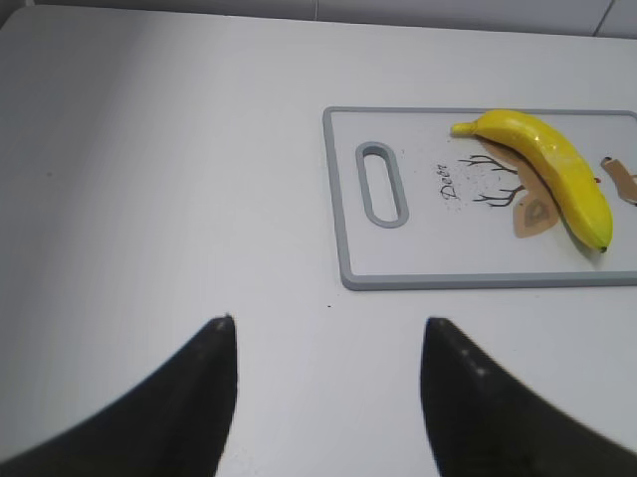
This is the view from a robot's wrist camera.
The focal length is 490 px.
how far ahead of the gripper tips is the cutting board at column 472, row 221 along its axis
Say it as you would aloud.
Thirty-two centimetres.
Is the gripper currently to the right of the cutting board, so that it must move left? (yes/no)
No.
